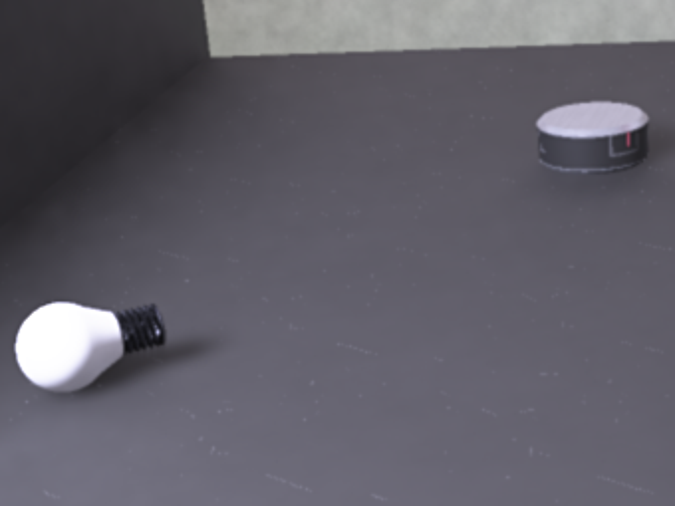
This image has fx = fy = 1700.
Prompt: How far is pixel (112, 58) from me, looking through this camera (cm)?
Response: 150.5 centimetres

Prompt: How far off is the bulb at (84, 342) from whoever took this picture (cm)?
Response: 95.4 centimetres

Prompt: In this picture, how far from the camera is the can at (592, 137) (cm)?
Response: 125.2 centimetres

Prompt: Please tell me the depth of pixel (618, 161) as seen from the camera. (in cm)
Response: 126.0 centimetres

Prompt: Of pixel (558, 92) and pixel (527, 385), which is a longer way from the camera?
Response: pixel (558, 92)

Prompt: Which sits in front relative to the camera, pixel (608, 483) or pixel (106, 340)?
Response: pixel (608, 483)

